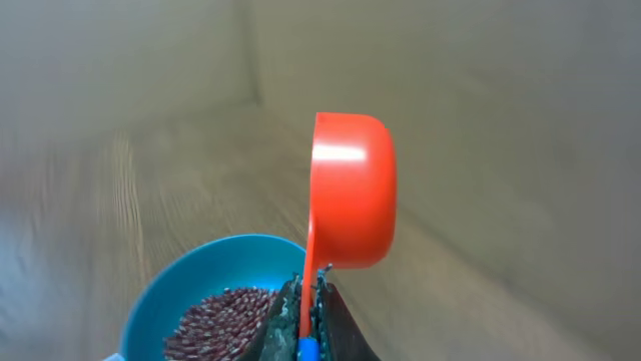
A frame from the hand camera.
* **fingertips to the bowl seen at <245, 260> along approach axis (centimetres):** 21
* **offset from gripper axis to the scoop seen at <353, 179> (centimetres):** 1 right, 3 up
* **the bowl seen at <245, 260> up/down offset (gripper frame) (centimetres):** 15 down
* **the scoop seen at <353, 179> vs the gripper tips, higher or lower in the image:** higher
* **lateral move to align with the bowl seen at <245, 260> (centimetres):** 8 left
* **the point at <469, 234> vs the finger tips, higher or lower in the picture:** higher
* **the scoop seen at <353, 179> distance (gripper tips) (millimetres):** 36
